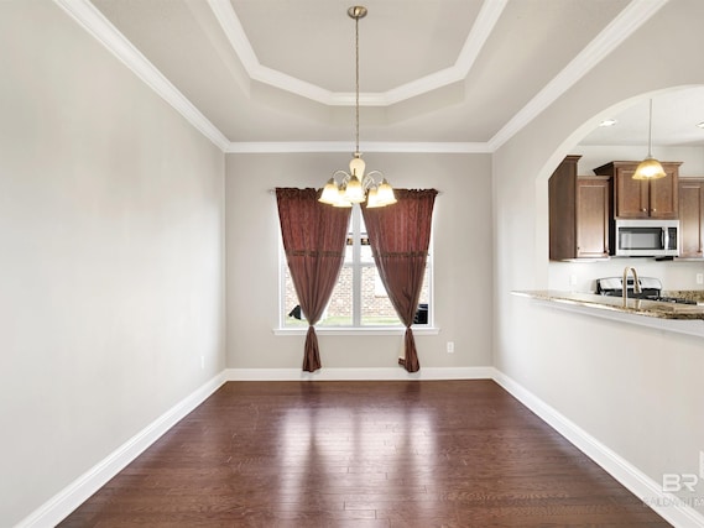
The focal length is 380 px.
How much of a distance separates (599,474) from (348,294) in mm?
2827

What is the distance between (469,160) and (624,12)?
228 centimetres

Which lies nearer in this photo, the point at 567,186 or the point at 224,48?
the point at 224,48

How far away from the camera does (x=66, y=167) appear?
2.03 meters

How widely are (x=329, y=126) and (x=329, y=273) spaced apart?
5.20 ft

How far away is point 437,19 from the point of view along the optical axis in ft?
8.32

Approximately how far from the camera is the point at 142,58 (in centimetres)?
259

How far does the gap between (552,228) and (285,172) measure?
3.02m

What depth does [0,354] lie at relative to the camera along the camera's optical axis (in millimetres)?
1662

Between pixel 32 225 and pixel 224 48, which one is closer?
pixel 32 225

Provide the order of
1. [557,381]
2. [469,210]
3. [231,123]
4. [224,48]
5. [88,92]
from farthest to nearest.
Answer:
1. [469,210]
2. [231,123]
3. [557,381]
4. [224,48]
5. [88,92]

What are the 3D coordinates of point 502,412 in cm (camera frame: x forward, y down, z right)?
(347, 134, 136)

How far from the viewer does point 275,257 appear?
175 inches

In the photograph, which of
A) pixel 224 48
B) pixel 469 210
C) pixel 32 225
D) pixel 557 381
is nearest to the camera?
pixel 32 225

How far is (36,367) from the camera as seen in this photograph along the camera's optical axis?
184 centimetres

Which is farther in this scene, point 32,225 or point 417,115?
point 417,115

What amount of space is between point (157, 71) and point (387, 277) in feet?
9.47

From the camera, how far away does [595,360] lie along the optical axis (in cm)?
266

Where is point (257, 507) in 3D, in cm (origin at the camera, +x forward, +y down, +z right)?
(213, 136, -53)

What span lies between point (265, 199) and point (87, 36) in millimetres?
2361

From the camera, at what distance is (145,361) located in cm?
277

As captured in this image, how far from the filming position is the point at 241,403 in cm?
369

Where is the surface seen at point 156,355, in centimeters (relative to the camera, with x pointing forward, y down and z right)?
(293, 70, -151)
